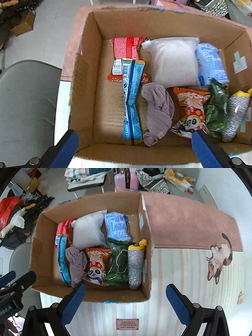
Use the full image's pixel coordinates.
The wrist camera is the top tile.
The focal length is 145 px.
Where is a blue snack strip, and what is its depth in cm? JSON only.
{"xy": [132, 96], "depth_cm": 27.1}
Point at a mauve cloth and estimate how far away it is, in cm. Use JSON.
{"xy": [158, 110], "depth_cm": 25.9}
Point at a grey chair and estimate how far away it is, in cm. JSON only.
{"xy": [22, 110], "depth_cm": 25.0}
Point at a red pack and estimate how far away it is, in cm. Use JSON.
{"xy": [125, 45], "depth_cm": 28.9}
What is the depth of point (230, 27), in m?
0.24
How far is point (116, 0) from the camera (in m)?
1.22
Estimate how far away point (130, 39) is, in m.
0.30
